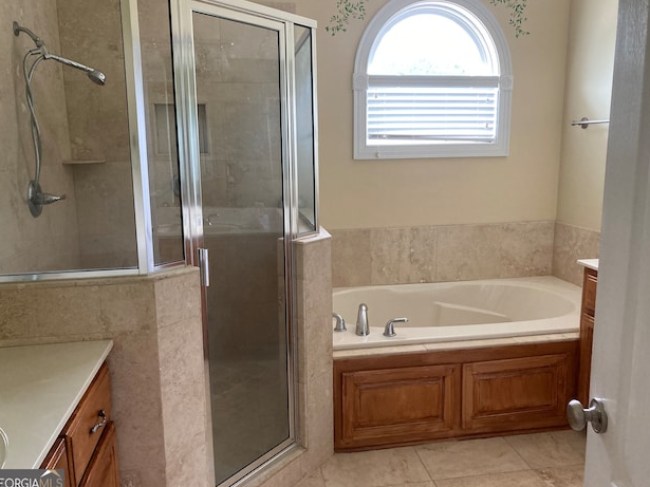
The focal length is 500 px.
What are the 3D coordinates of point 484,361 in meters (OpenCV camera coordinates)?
(0.80, 0.59, 2.53)

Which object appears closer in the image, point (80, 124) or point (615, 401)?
point (615, 401)

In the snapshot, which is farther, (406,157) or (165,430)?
(406,157)

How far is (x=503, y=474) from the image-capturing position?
233 centimetres

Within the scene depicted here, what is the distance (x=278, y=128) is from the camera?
2.17 meters

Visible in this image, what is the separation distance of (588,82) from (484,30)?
2.46 ft

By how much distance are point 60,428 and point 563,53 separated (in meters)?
3.63

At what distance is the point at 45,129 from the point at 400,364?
205cm

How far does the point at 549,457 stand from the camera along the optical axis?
2.45 meters

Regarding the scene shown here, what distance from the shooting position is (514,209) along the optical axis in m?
3.58

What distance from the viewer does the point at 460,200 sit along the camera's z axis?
3.50 m

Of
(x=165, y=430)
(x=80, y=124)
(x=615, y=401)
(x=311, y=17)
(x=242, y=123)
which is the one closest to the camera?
(x=615, y=401)

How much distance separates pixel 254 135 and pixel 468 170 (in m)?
1.84

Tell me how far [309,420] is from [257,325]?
1.66ft

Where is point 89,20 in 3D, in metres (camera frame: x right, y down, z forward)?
(-1.18, -1.12, 2.53)

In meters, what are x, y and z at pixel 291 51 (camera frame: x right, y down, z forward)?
(-0.14, -0.81, 2.12)

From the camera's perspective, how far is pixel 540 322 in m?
2.73

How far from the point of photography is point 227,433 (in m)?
2.11

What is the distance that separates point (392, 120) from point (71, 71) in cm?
191

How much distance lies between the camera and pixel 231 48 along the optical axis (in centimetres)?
203

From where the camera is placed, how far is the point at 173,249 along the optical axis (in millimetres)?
1775

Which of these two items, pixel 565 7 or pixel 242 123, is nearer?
pixel 242 123

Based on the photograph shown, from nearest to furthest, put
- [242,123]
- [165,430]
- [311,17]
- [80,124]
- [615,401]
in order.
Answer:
[615,401] → [165,430] → [242,123] → [80,124] → [311,17]
